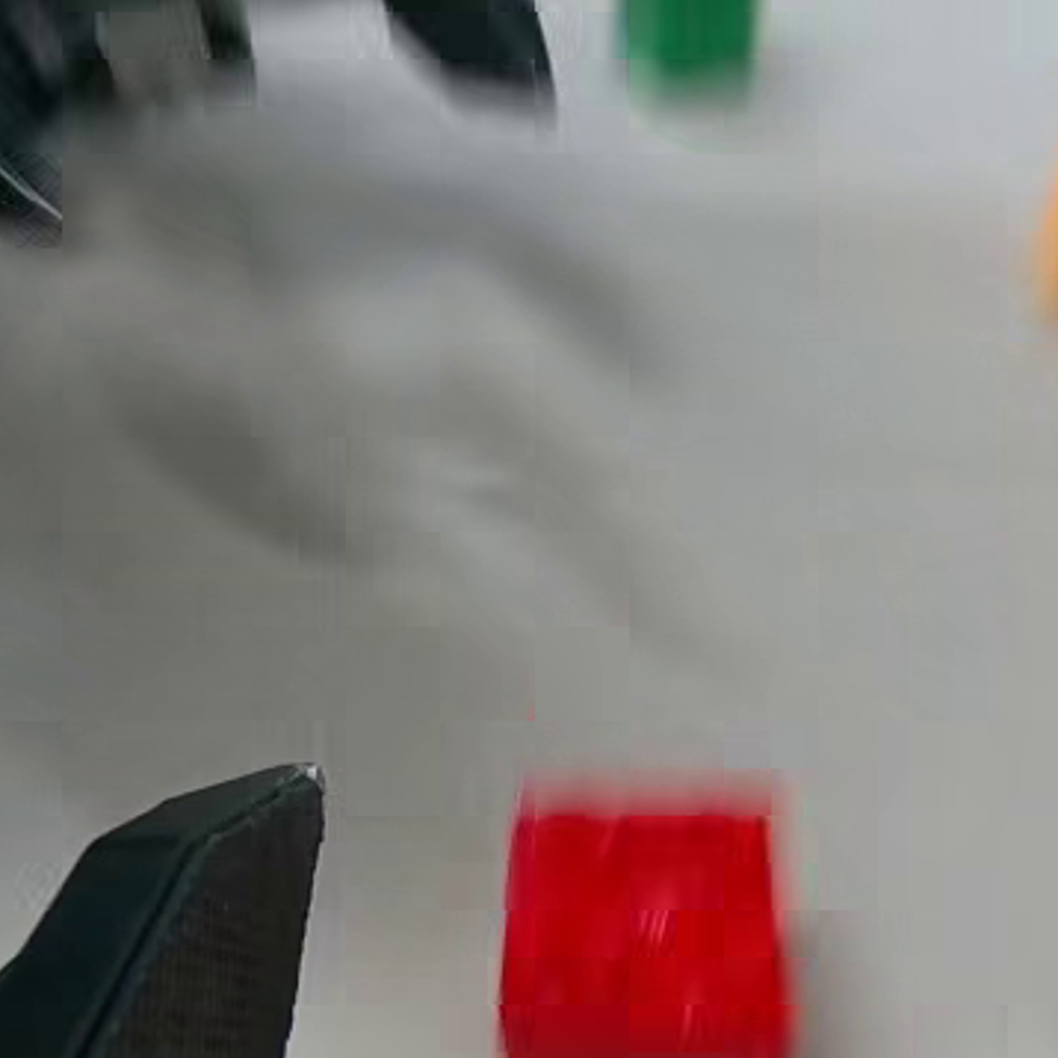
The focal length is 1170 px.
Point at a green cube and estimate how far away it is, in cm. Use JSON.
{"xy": [693, 16], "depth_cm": 31.3}
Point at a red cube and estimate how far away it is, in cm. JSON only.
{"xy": [645, 1006], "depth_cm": 12.0}
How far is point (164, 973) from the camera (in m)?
0.068
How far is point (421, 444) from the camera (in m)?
0.227
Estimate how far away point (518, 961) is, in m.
0.122
